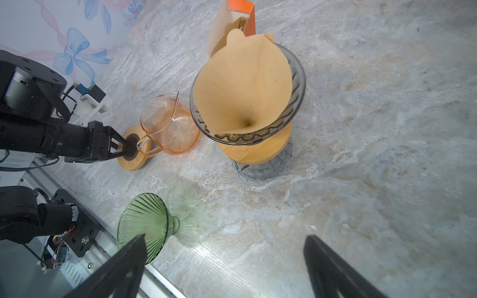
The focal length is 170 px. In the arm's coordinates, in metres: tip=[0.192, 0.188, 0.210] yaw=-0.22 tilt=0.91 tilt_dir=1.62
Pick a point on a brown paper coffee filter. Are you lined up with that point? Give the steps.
Brown paper coffee filter: at (242, 90)
Going straight down, the gripper lands at: (264, 230)
Error right in the image: about 0.004 m
Error up in the image: about 0.147 m
Image right, in the arm's axes = (cos(yaw), sin(yaw)) = (cos(-0.22), sin(-0.22)) = (0.976, -0.218)
Image up, in the arm's axes = (-sin(yaw), cos(yaw)) = (0.218, 0.976)
Move = error right * image right + error up * image up = 0.004 * (0.976, -0.218) + 0.147 * (0.218, 0.976) = (0.036, 0.143) m
Goal = tip + move = (0.192, 0.188) + (0.036, 0.143) = (0.228, 0.331) m
Length of the move = sqrt(0.036^2 + 0.143^2) = 0.147 m
Lined up (within 0.02 m)? 0.147 >= 0.02, so no
